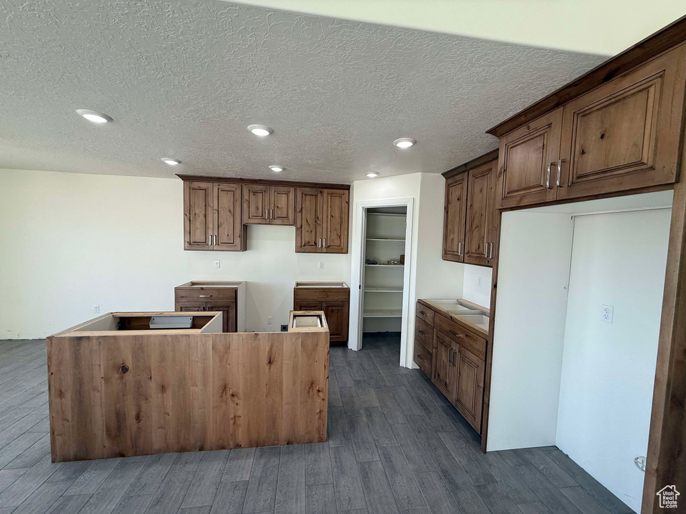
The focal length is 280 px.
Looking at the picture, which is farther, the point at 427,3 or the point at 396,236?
the point at 396,236

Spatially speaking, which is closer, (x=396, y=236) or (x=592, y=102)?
(x=592, y=102)

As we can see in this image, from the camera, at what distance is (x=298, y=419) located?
2.15m

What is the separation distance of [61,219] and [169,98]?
373cm

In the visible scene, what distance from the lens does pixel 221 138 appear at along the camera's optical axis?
2338 mm

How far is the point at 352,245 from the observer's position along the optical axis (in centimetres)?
406

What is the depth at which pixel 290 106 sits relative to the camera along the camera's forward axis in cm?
171

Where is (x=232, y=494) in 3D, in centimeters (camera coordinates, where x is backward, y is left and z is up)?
(-169, 67, -145)

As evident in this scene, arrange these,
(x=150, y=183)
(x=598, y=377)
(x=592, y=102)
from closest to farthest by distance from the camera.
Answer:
(x=592, y=102)
(x=598, y=377)
(x=150, y=183)

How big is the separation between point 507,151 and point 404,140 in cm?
75

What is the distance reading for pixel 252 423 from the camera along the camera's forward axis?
2102mm

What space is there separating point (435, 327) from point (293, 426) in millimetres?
1666

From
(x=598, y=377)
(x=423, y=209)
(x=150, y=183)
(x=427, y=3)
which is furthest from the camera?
(x=150, y=183)

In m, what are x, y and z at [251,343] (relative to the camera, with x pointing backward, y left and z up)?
(-2.06, 0.68, -0.64)

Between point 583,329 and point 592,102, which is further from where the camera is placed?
point 583,329

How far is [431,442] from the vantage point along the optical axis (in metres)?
2.19

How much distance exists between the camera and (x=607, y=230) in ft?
6.09

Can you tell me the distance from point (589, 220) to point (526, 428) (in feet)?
5.37

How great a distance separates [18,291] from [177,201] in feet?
8.06

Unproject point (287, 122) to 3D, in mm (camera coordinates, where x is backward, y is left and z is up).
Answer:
(-1945, 393, 949)

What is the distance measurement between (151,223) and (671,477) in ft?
17.3

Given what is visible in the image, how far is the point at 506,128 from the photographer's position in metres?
1.88

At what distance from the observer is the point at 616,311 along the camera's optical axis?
5.86ft
